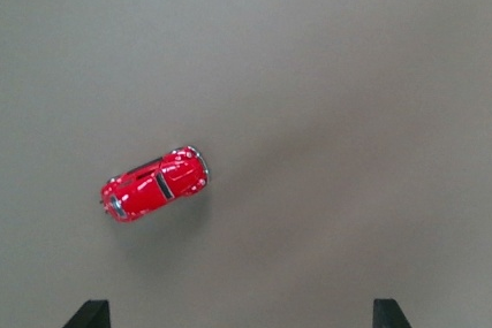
How far must the end effector move forward until its tips are level with the red beetle toy at (176, 175)? Answer: Roughly 261 millimeters
Whether the red beetle toy at (176, 175) is to the gripper's right. Answer: No
